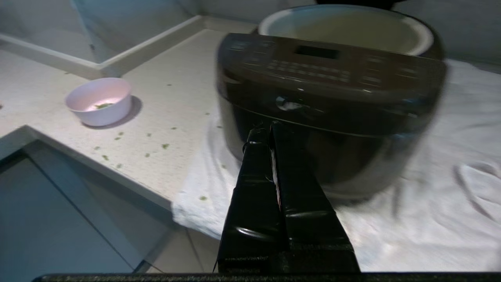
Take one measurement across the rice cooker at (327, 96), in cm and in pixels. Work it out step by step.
Physical size ~ 22.0 cm
Endpoints: (217, 74), (432, 118)
Size in pixels = sqrt((432 - 217)**2 + (118 - 74)**2) = 219 px
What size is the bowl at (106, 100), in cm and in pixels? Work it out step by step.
Physical size ~ 11.9 cm
Endpoints: (70, 110), (130, 94)
Size in pixels = sqrt((130 - 70)**2 + (110 - 94)**2) = 62 px
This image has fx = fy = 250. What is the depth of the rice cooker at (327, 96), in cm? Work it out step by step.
Depth = focal length * physical size / size in pixels = 250 * 22.0 / 219 = 25.1 cm
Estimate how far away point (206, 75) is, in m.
0.630
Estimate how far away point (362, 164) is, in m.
0.262
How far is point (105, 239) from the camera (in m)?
0.815
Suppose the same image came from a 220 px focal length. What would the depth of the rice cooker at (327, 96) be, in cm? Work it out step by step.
Depth = focal length * physical size / size in pixels = 220 * 22.0 / 219 = 22.1 cm
